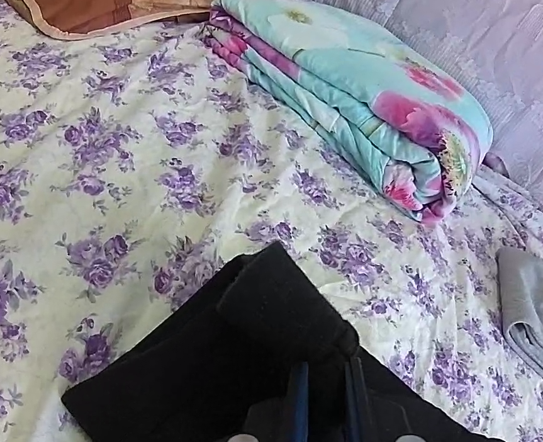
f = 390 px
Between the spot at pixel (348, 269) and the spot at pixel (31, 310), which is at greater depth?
The spot at pixel (348, 269)

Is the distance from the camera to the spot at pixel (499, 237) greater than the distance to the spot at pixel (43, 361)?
Yes

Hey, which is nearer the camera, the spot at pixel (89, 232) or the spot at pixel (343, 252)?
The spot at pixel (89, 232)

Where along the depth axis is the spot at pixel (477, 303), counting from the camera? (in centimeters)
42.9 centimeters

